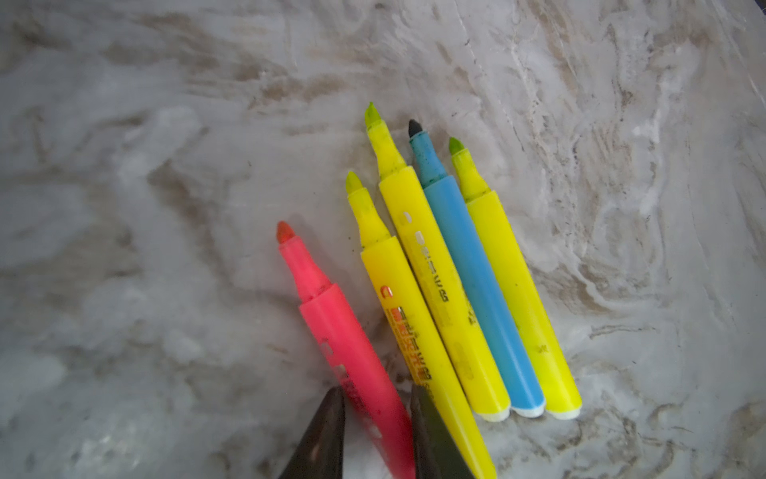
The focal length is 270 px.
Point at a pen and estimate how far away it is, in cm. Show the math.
Location: (347, 350)
Opposite edges: (327, 361), (367, 338)
Apparent size = sqrt((367 - 327)**2 + (361 - 338)**2) = 46 px
Real size ~ 1.5 cm
Distance from the camera = focal length * real size / apparent size = 270 * 1.5 / 46 = 8.8 cm
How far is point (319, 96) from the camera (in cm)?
10.6
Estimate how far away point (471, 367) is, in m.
0.10
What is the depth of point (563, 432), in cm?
13.0
